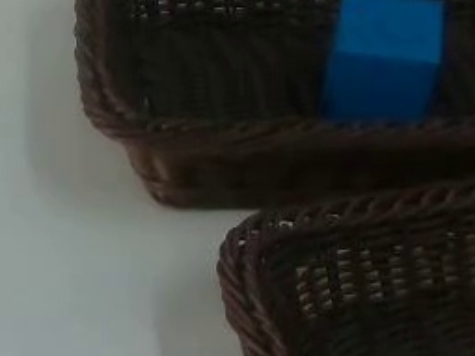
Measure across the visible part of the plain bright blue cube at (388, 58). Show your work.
True span ≈ 5.0 cm
Opposite edges: (330, 52), (437, 64)
Span in the image = sqrt((437 - 330)^2 + (64 - 52)^2) = 108 px
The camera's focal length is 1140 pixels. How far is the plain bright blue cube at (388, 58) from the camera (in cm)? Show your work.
Depth = focal length * true span / span in the image = 1140 * 5.0 / 108 = 52.8 cm
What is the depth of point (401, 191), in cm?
49.7
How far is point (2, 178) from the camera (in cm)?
59.4
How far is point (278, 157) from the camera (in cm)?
52.6
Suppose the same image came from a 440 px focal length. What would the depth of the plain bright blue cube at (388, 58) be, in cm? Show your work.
Depth = focal length * true span / span in the image = 440 * 5.0 / 108 = 20.4 cm
